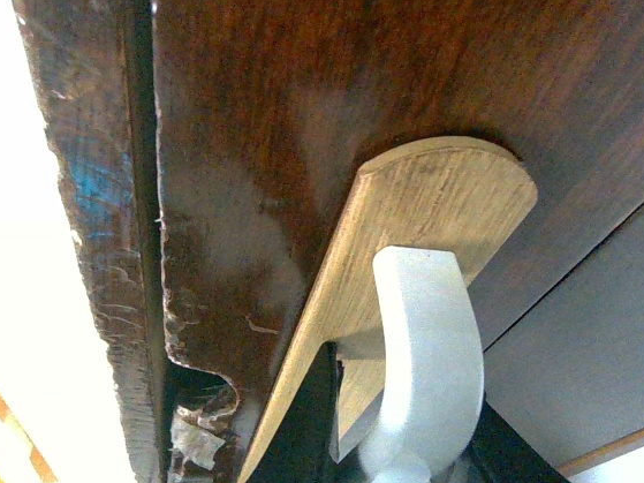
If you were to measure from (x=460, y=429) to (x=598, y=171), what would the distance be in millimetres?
45

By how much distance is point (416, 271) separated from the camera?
70 mm

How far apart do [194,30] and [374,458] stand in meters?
0.07

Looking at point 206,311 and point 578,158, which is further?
point 206,311

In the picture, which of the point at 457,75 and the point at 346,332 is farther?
the point at 346,332

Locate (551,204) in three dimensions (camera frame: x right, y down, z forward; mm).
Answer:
(38, -6, 75)

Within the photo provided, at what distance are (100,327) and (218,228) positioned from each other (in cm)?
4.3

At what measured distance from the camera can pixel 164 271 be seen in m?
0.08

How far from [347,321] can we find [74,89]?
5.8 cm

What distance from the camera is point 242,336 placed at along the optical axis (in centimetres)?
9.8

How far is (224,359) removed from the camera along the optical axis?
105 millimetres

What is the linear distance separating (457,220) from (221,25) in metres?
0.04

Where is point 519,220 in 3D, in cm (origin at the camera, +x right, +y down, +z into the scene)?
(2.9, -0.3, 6.8)

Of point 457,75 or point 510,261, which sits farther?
point 510,261

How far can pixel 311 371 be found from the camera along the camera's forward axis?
0.274 ft

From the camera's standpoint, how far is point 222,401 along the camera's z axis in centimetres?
12.9

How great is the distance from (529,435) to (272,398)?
139 millimetres

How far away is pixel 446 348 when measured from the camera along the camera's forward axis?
0.07m

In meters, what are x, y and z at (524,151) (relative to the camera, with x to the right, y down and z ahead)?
(0.029, -0.013, 0.067)

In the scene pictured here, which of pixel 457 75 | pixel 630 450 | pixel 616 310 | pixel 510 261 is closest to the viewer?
pixel 457 75

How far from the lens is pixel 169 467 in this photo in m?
0.17

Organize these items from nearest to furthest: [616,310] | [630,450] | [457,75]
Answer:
1. [457,75]
2. [616,310]
3. [630,450]

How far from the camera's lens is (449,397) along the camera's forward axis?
64mm
